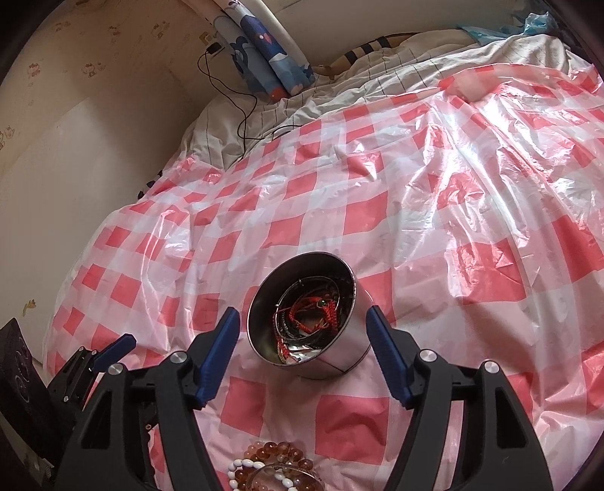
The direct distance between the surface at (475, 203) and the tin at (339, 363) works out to 18.6 centimetres.
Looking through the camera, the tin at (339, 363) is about 15.0 centimetres away.
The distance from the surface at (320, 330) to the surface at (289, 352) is 3.4 centimetres.
